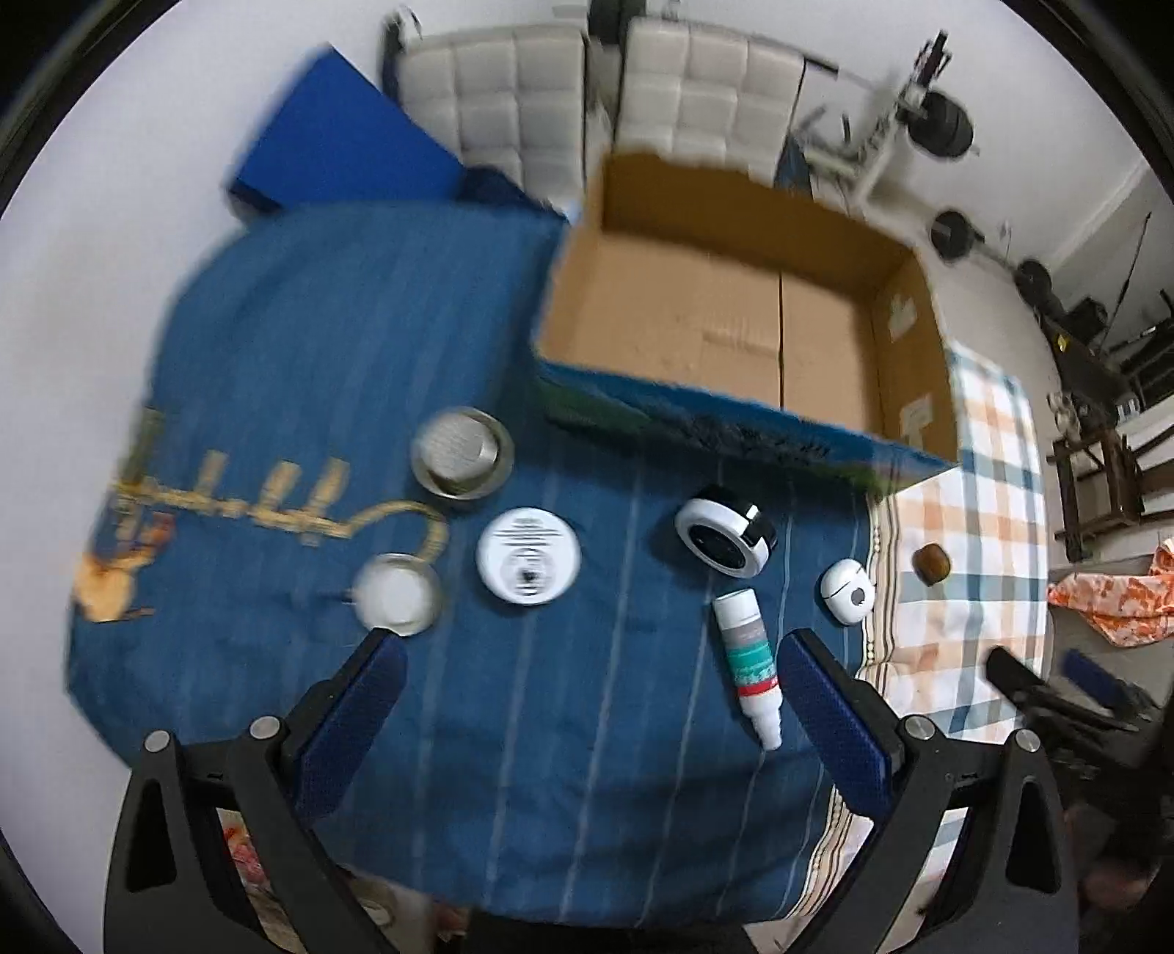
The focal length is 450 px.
Question: If the photo is rotated 90 degrees clockwise, which ends up farther right: the metal strainer cup or the spray bottle located at (749, 657)?
[A] the metal strainer cup [B] the spray bottle
Answer: A

Question: A crop window starts centred on the image; to bring it closer to the blue striped cloth located at (307, 352), should it slide left or right?
[A] left [B] right
Answer: A

